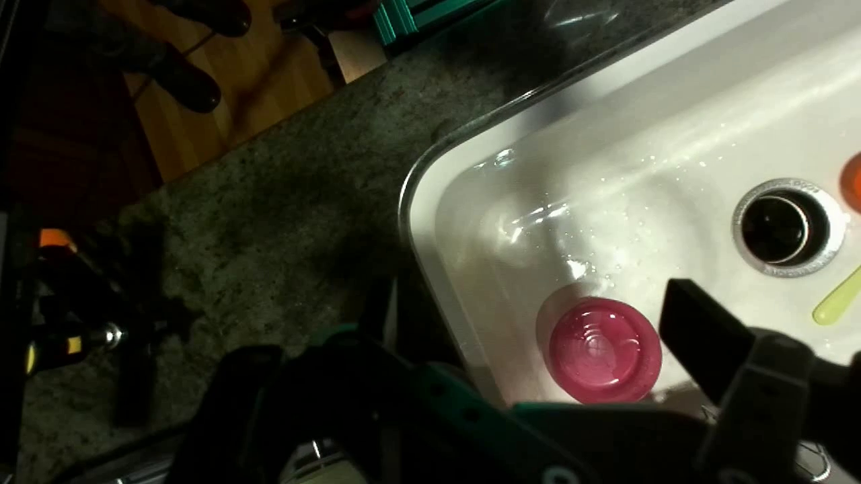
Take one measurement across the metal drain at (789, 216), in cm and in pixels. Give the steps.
True size ≈ 11.3 cm
Edge pixels: (789, 178), (789, 277)
Apparent size = 277 - 178 = 99 px
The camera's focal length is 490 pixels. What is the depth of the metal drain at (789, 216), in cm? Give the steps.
Distance from the camera = focal length * true size / apparent size = 490 * 11.3 / 99 = 55.9 cm
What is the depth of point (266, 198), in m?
0.447
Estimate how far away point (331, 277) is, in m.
0.431
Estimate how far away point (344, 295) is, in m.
0.427
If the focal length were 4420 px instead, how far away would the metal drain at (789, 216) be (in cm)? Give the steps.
Distance from the camera = focal length * true size / apparent size = 4420 * 11.3 / 99 = 504.5 cm
